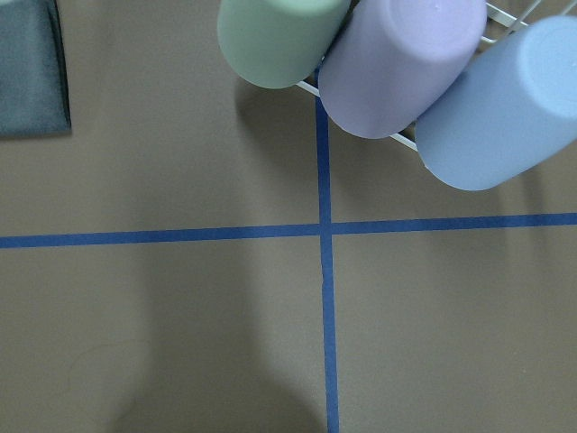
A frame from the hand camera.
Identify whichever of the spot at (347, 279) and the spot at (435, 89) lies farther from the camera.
spot at (347, 279)
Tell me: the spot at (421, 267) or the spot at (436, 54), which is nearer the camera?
spot at (436, 54)
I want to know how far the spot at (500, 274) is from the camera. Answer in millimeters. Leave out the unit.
350
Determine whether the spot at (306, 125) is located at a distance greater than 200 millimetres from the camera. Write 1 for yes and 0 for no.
1
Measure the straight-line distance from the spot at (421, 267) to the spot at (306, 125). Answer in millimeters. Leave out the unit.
154
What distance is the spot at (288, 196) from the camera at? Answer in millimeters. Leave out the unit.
355
